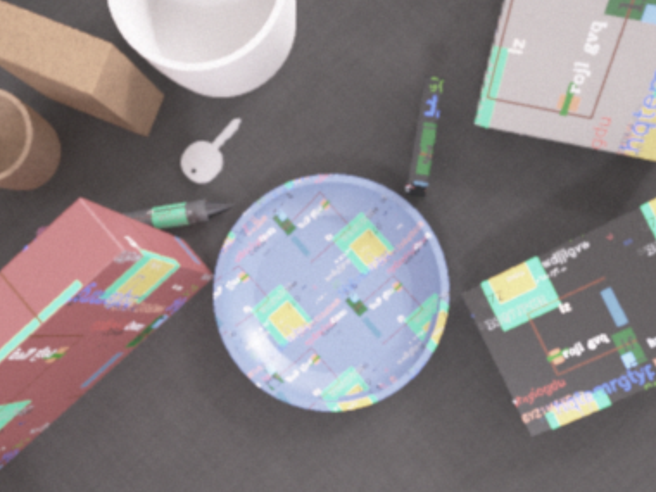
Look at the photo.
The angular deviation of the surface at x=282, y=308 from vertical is 90°.
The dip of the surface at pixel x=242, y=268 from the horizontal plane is 38°.
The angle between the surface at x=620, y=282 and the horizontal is 10°.
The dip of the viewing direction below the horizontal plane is 81°.
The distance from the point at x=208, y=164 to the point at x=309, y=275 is 4 inches.
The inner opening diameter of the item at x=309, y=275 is 6 inches.
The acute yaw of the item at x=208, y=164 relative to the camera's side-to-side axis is 47°.
